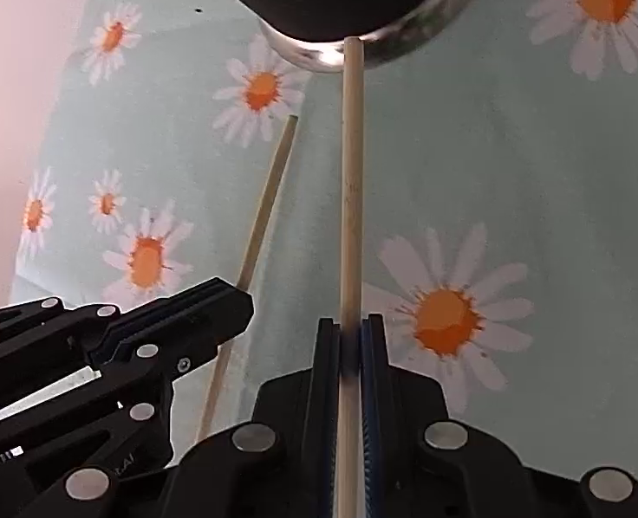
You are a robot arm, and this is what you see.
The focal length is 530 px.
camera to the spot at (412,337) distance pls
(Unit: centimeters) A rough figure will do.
19 centimeters
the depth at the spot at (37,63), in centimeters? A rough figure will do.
130 centimeters
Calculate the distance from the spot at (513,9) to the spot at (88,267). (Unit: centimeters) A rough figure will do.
26 centimeters
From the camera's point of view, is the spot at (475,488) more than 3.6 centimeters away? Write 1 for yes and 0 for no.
1
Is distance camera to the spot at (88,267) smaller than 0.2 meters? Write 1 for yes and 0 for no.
0
